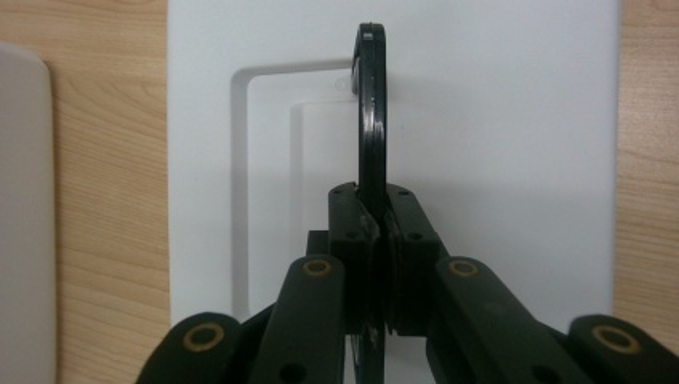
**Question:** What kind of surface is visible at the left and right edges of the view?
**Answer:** It is a light brown surface with a wood grain.

**Question:** How far from the camera would you say the point at <370, 103> is? A rough figure will do.
**Answer:** 87mm

**Question:** Tell me how far into the scene the spot at pixel <212, 45> sits, measured from the camera. A rough figure will do.
**Answer:** 154mm

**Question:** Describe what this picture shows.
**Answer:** A black robotic gripper holds a thin, glossy black object upright above a white panel with a stepped recess, with part of another pale object at the left edge.

